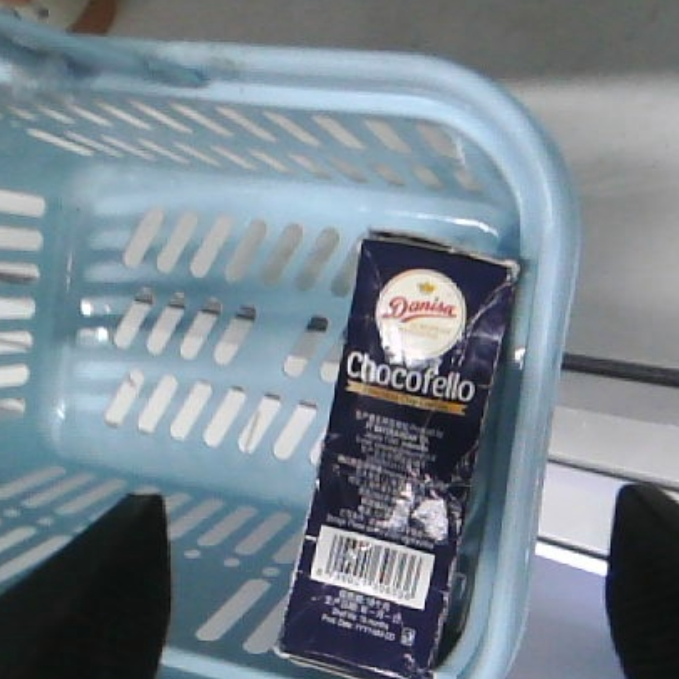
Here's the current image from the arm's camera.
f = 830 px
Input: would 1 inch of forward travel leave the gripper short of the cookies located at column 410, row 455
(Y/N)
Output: Y.
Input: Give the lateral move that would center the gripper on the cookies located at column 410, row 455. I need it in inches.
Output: Right 0.3 inches.
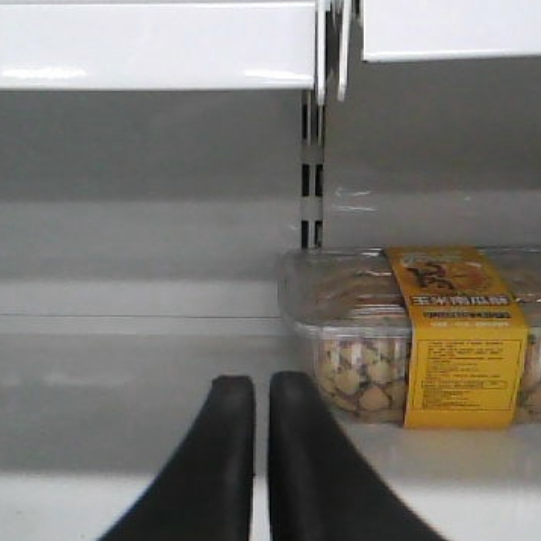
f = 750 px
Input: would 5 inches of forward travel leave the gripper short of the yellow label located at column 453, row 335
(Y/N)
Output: Y.
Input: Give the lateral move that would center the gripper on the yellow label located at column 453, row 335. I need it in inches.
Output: Right 5.0 inches.
